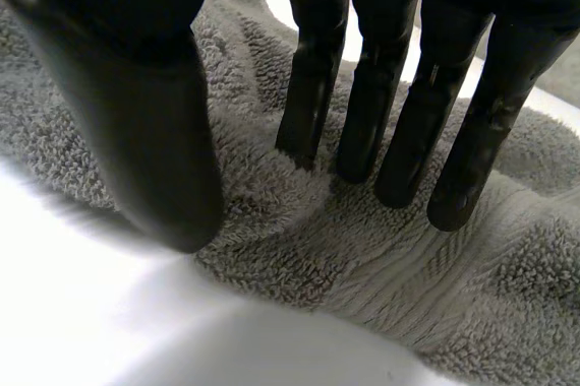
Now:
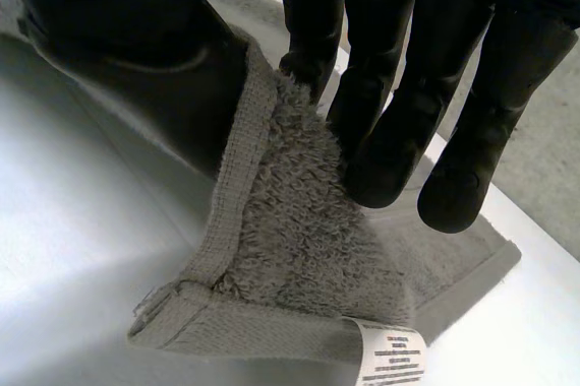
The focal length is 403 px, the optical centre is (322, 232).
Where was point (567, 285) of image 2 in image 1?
out of view
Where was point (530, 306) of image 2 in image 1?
out of view
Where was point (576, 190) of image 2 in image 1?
out of view
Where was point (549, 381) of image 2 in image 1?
out of view
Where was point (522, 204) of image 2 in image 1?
out of view
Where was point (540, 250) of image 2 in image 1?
out of view
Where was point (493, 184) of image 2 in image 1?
out of view
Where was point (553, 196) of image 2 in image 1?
out of view
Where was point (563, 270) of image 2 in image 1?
out of view
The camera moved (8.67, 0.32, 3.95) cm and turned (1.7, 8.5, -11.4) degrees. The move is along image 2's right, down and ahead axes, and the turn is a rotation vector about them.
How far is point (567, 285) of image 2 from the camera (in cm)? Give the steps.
Same point in image 1: out of view, so can't triangulate
Depth ≈ 47.7 cm
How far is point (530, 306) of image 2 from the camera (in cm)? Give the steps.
Same point in image 1: out of view, so can't triangulate
Depth ≈ 40.3 cm
